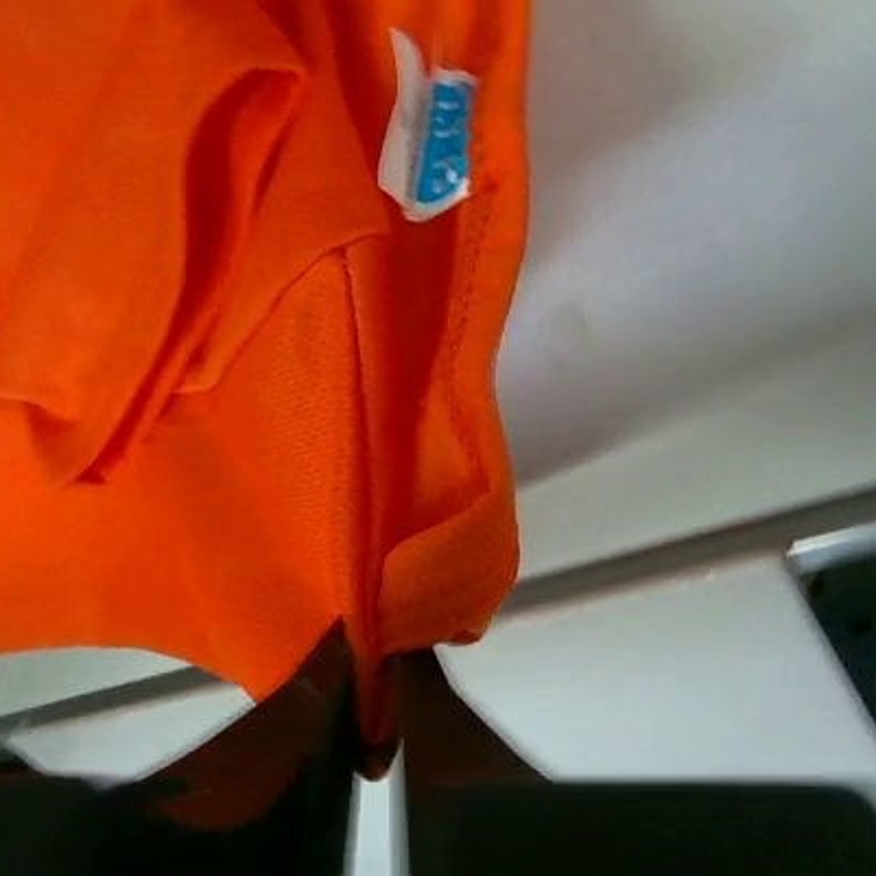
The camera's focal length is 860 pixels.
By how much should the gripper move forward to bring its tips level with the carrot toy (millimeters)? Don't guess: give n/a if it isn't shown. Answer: n/a
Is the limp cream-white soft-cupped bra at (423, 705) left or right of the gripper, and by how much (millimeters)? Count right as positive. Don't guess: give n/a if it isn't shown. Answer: n/a
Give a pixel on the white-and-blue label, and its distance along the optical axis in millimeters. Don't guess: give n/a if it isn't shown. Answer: (427, 143), 154 millimetres
